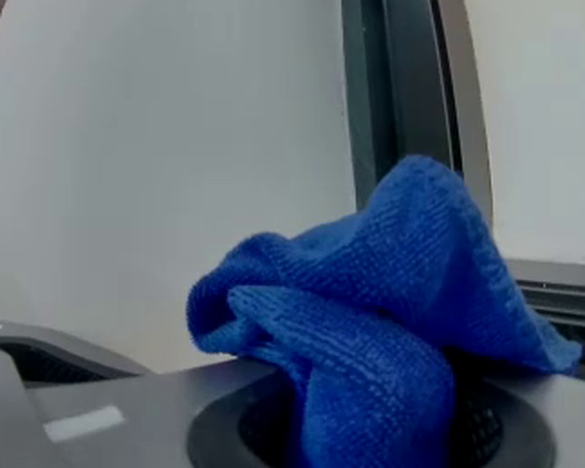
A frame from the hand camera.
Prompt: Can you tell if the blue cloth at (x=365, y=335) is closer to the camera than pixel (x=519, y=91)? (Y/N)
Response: Y

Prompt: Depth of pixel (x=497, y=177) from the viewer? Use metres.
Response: 0.189 metres

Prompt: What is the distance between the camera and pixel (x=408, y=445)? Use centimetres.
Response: 6.2 centimetres

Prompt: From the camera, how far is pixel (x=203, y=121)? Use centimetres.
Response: 19.8 centimetres

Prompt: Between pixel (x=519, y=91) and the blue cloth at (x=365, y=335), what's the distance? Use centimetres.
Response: 23.6 centimetres

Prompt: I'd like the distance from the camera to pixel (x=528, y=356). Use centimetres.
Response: 5.6 centimetres

